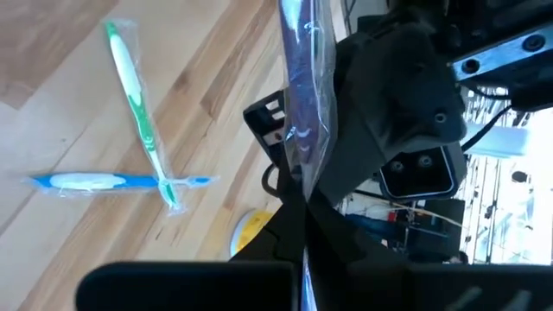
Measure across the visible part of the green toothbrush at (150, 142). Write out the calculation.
Real size ≈ 20.7 cm
Opposite edges: (110, 22), (173, 211)
Size in pixels = √((173 - 110)² + (211 - 22)²) = 199 px
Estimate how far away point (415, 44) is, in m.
0.116
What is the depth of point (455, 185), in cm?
17.2
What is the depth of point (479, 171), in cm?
459.3
